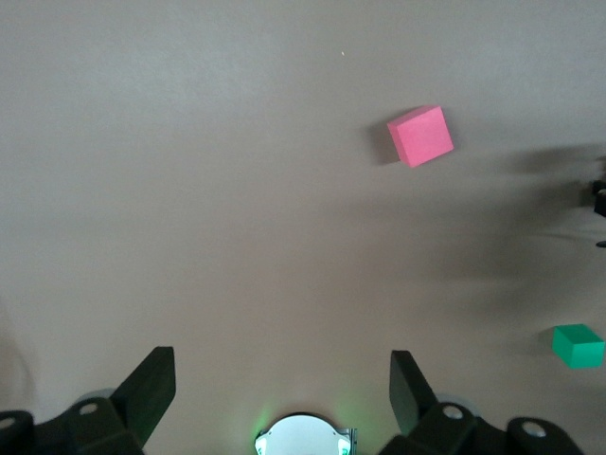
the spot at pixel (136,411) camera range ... 11.8 cm.
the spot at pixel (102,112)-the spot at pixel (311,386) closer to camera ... The spot at pixel (102,112).
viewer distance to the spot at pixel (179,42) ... 49.3 cm.
